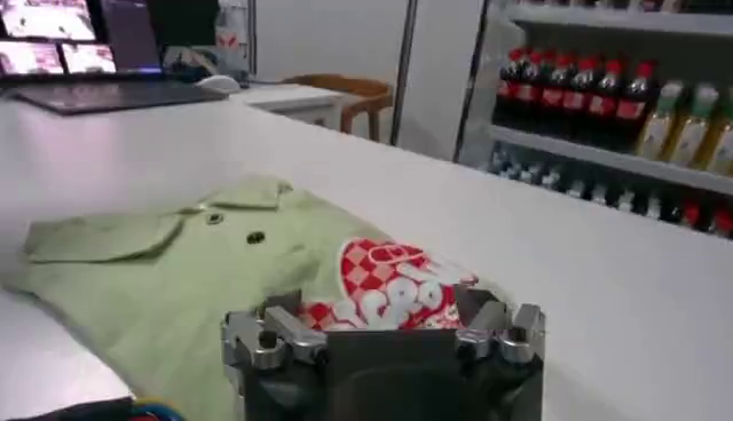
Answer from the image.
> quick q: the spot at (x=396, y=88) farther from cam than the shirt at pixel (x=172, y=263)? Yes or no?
yes
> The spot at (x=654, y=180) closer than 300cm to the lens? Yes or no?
yes
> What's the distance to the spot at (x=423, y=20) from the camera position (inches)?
~74.2in
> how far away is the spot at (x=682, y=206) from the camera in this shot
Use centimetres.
~109.6cm
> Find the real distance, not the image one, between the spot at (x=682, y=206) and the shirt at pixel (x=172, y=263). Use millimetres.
~1335mm
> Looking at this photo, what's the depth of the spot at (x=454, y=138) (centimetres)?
~196.6cm
